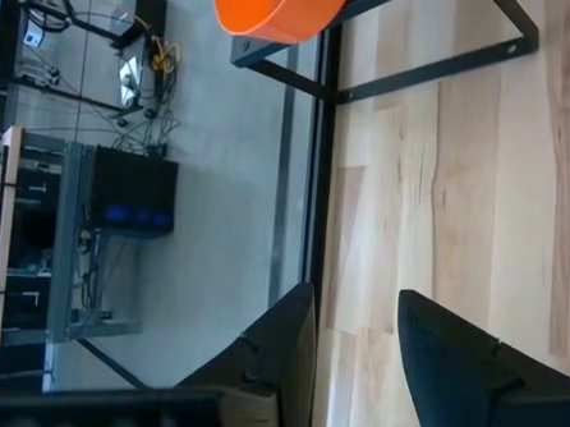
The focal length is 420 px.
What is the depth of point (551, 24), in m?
0.304
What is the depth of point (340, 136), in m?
0.450
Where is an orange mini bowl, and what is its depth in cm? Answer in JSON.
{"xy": [284, 21], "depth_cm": 26.4}
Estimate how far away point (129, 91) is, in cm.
286.0
